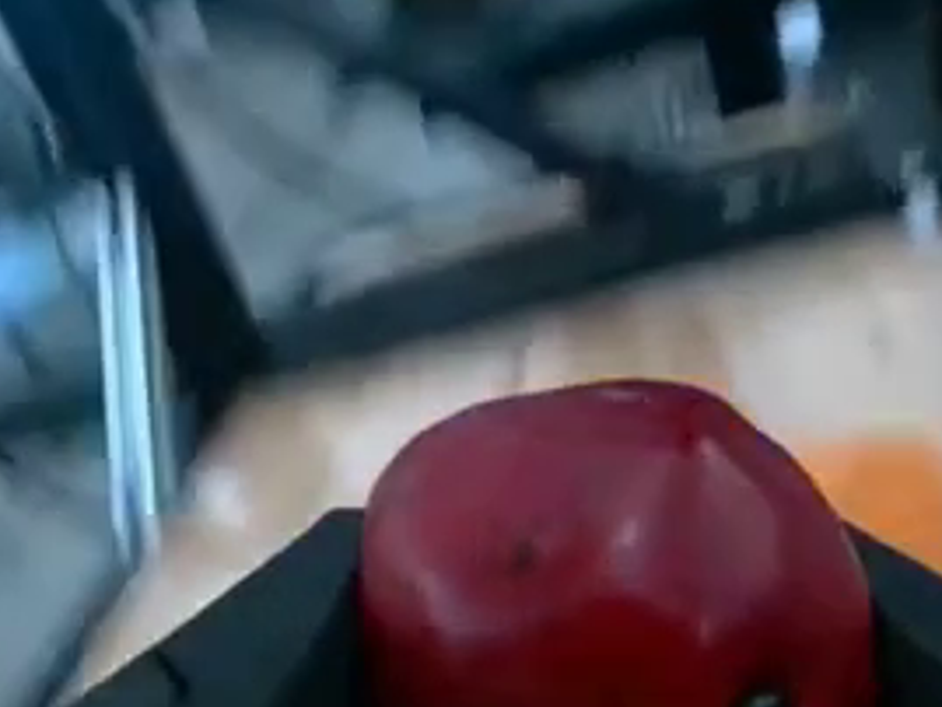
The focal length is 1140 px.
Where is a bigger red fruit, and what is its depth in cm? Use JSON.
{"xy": [611, 575], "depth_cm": 7.8}
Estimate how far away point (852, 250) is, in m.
0.46
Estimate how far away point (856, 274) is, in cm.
43.9
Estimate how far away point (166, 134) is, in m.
0.49
